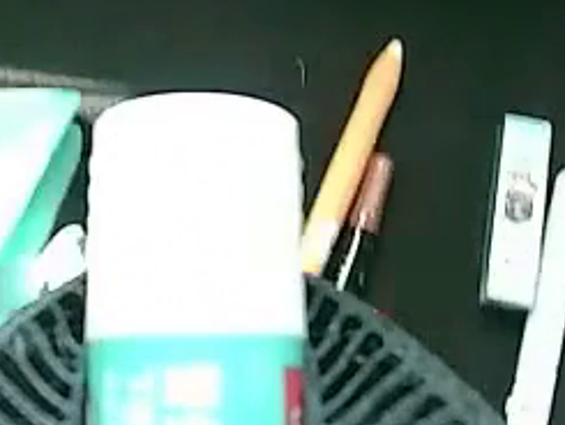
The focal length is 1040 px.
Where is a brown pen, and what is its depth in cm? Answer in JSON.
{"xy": [363, 206], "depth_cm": 38.0}
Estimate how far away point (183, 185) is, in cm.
11.0
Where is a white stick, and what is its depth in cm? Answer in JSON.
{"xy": [547, 310], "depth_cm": 36.5}
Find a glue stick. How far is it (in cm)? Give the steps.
Position in the image: (190, 197)
Edges: (89, 386), (301, 385)
Apparent size = √((301 − 89)² + (386 − 385)²) = 212 px
Real size ≈ 2.2 cm
Distance = focal length × real size ÷ apparent size = 1040 × 2.2 ÷ 212 = 10.8 cm
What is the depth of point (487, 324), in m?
0.367
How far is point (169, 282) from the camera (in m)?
0.106
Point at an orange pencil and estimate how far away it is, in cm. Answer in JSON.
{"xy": [356, 151], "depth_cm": 38.5}
